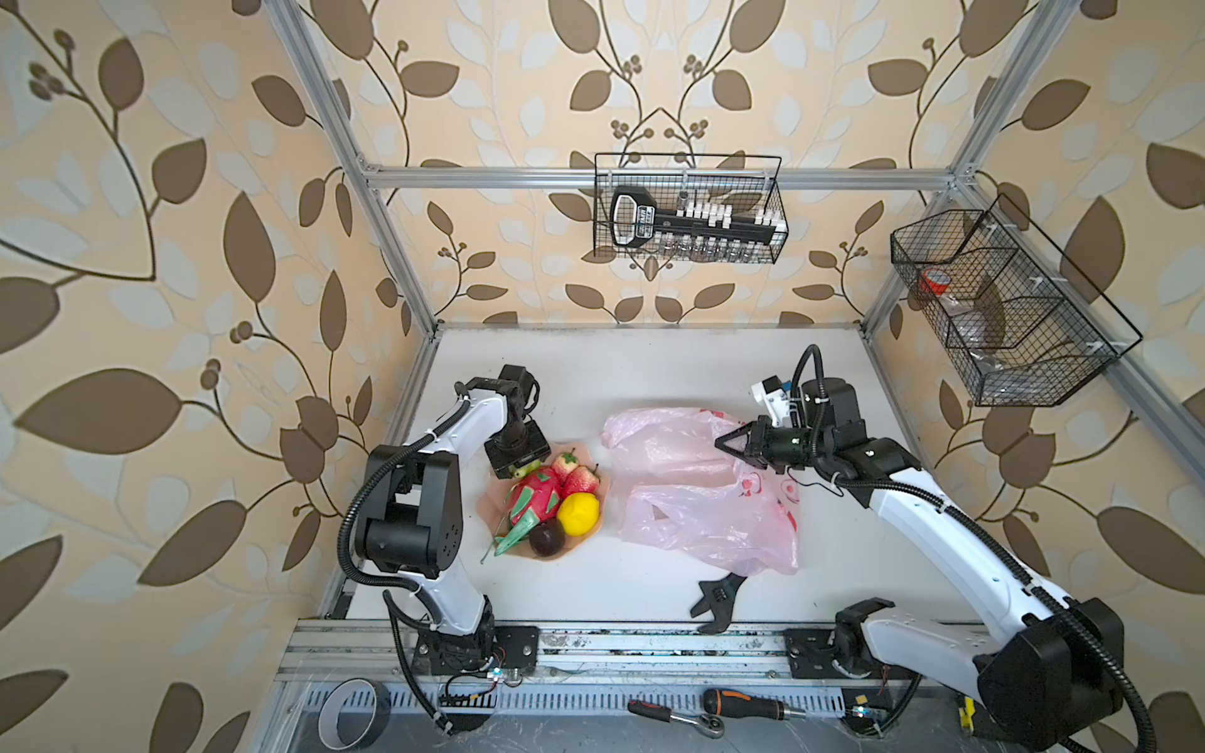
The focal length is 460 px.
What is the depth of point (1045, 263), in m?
0.744
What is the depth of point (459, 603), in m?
0.604
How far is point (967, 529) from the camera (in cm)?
47.6
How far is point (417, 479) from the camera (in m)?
0.518
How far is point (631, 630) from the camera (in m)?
0.784
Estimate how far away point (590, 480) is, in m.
0.871
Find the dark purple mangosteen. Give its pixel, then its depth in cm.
(546, 538), 78.4 cm
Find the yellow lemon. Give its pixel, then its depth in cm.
(578, 514), 82.6 cm
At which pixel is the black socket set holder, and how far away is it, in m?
(636, 220), 0.856 m
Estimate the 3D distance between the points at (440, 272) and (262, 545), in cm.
67.3
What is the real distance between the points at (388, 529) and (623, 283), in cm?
82.3
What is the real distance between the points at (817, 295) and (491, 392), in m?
0.897
